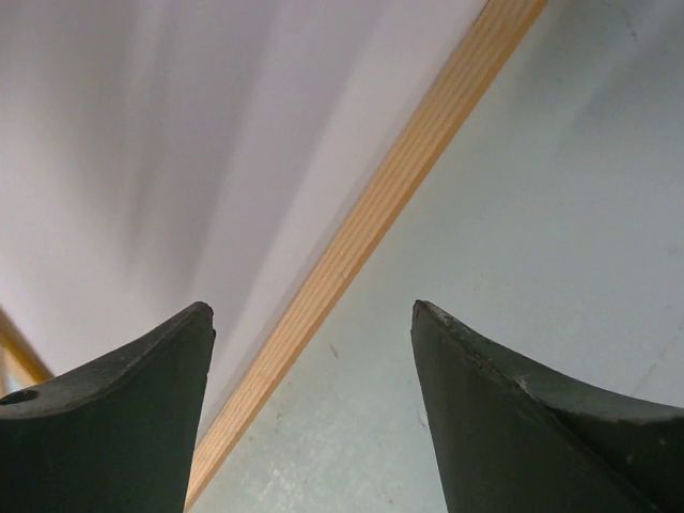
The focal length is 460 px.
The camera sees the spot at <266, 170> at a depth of 23.1 cm.
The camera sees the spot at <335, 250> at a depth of 21.6 cm.
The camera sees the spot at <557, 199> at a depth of 18.7 cm.
